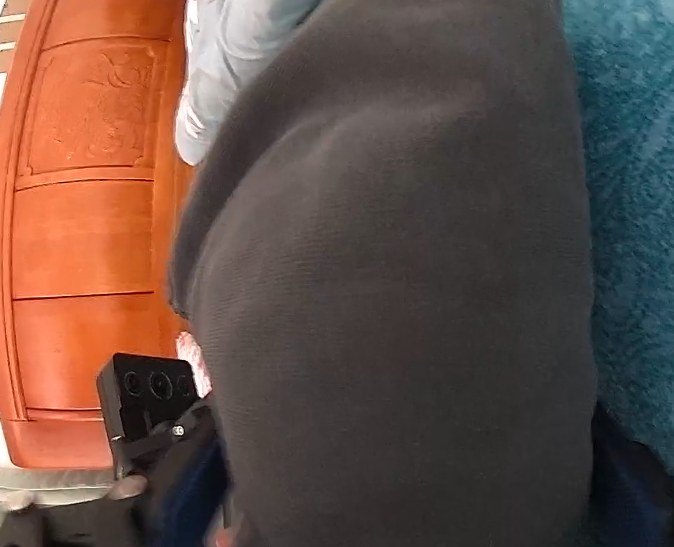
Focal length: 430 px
From the wooden headboard located at [81, 220] to the spot at pixel [276, 90] it is 958mm.
Between the spot at pixel [241, 69] and the spot at pixel [341, 92], the distance is 368mm.
Taking depth into account, the spot at pixel [216, 322] and the spot at pixel [194, 3] are 774mm apart.
In the real scene, the spot at pixel [549, 525] and the spot at pixel [173, 31] are separated by 1165mm, point to point.
Between the spot at pixel [549, 525] and the wooden headboard located at [81, 220], the object deeper in the scene is the wooden headboard located at [81, 220].
